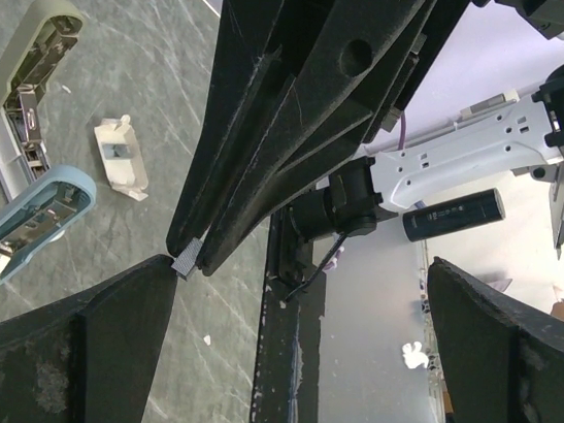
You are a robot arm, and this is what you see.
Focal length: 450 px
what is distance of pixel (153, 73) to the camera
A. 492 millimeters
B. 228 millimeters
A
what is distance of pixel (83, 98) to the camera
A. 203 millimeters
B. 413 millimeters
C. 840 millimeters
B
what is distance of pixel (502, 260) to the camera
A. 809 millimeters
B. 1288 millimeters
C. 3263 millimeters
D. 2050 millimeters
D
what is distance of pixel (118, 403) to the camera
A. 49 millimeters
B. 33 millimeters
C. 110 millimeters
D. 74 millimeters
C
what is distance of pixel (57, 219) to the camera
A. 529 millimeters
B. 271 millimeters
B
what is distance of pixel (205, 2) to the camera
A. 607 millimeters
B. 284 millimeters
A
